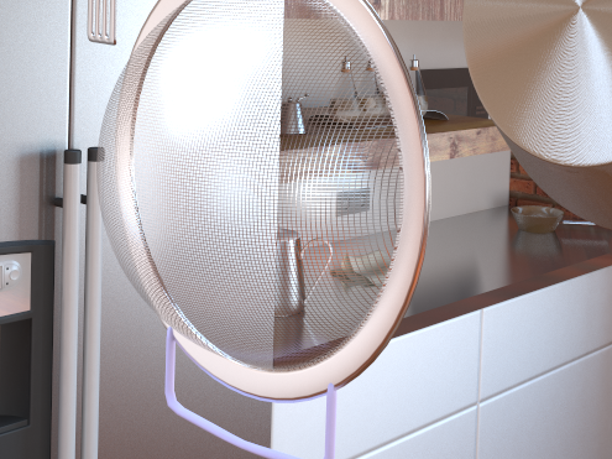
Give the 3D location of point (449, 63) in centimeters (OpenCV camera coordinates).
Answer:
(53, -61, 400)

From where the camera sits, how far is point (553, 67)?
0.44 m

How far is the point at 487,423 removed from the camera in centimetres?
324

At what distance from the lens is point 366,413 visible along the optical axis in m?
2.83

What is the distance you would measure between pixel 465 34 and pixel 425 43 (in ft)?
11.4

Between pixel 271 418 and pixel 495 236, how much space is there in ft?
4.95

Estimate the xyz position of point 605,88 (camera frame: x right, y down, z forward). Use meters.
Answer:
(0.12, -0.06, 0.43)

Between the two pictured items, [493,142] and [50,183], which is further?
[493,142]

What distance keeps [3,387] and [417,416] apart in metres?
1.23

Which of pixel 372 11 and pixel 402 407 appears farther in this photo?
pixel 402 407

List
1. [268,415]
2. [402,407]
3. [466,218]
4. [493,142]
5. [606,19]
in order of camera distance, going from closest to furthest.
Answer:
[606,19], [268,415], [402,407], [493,142], [466,218]

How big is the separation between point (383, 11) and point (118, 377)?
110 centimetres

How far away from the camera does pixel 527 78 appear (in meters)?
0.46

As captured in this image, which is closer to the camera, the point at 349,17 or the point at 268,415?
the point at 349,17

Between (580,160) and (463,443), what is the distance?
2816 mm

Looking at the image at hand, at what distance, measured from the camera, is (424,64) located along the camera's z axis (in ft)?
12.8

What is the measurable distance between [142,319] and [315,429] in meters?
0.64

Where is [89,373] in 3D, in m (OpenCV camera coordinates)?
(-0.39, 0.26, 2.12)

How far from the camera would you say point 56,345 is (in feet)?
6.97

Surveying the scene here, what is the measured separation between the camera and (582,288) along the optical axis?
11.6 feet

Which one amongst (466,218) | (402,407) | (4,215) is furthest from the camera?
(466,218)

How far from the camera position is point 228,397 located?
2.46 metres

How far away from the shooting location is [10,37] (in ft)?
6.34
